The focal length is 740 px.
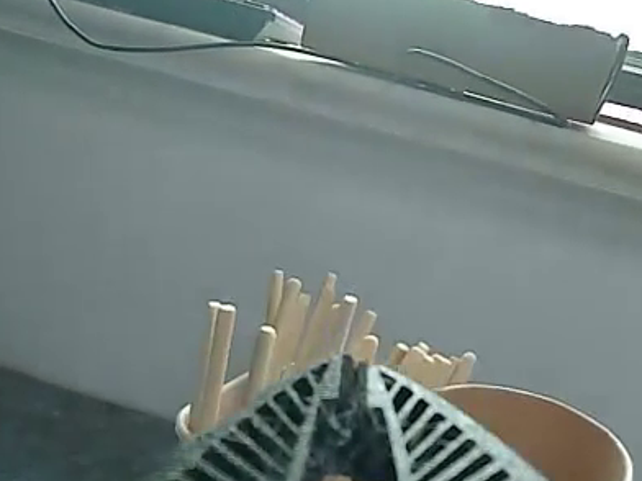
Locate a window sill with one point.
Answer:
(516, 120)

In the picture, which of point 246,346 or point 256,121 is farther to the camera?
point 246,346

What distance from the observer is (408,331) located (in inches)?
19.28

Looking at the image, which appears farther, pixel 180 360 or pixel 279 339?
pixel 180 360

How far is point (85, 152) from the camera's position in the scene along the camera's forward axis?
1.732ft

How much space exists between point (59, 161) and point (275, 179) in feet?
0.51

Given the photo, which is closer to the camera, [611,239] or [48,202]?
[611,239]

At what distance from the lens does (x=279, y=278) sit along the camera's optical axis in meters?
0.28

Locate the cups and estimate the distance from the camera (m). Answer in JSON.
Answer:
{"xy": [557, 439], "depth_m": 0.247}

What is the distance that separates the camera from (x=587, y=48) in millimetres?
385

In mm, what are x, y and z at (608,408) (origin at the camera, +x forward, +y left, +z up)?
(461, -185, -109)

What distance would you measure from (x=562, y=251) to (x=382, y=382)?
0.36m

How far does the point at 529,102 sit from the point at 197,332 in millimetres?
281

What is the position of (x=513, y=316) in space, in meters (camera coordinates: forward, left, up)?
(0.466, -0.124, -0.049)

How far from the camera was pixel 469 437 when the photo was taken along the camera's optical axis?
0.10 metres

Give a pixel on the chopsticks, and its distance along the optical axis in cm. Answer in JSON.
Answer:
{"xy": [272, 334], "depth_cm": 27.5}

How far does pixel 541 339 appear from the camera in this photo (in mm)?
464

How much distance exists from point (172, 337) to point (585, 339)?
286 mm

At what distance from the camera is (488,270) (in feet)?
1.52

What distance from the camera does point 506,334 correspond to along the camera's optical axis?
470 mm
